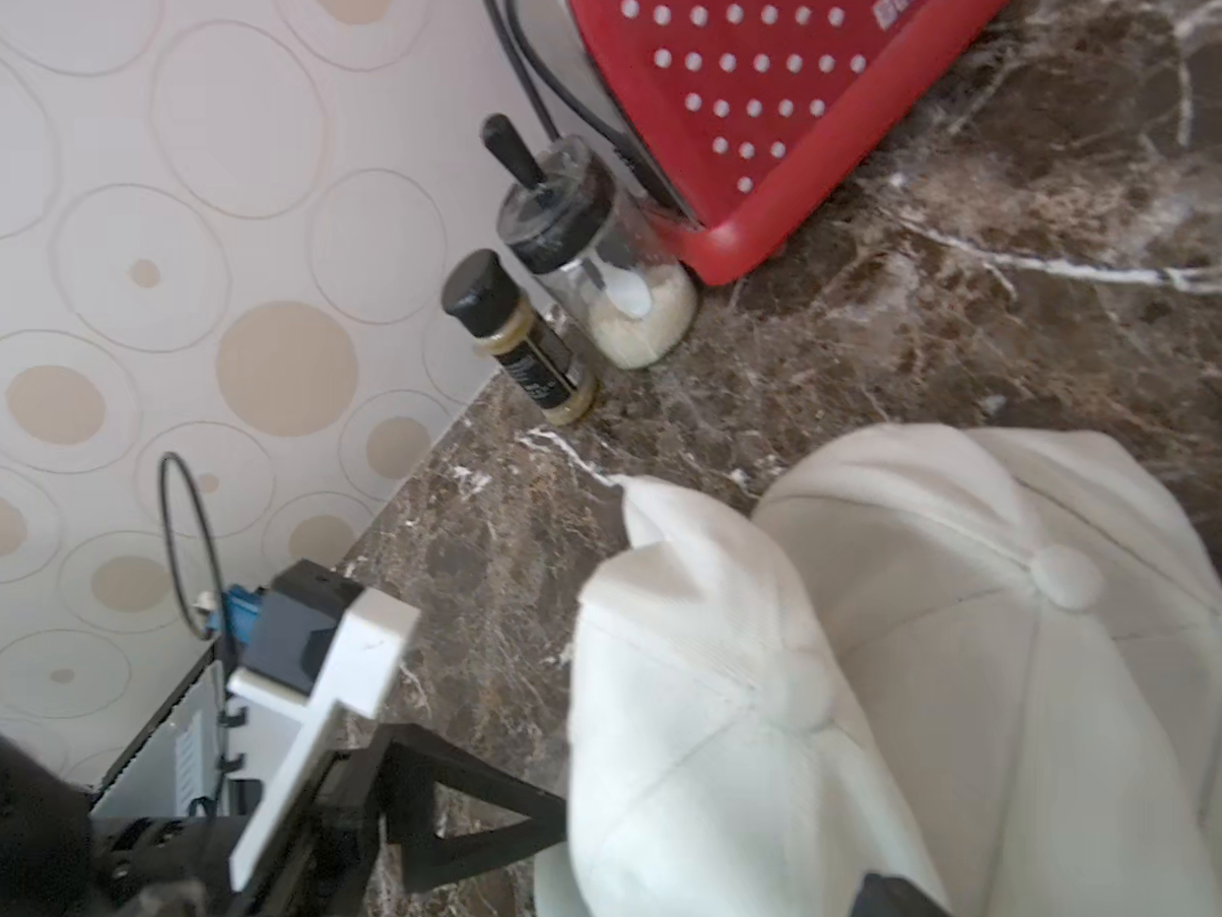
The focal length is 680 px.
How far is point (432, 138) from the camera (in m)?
0.48
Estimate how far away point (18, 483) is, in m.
0.50
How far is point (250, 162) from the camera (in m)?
0.45
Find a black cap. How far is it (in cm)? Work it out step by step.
Location: (479, 292)
Endpoints: (454, 268), (509, 315)
Apparent span = sqrt((509 - 454)**2 + (315 - 268)**2) = 72 px
Real span ~ 3.9 cm
Distance from the camera = focal length * real span / apparent span = 680 * 3.9 / 72 = 36.8 cm
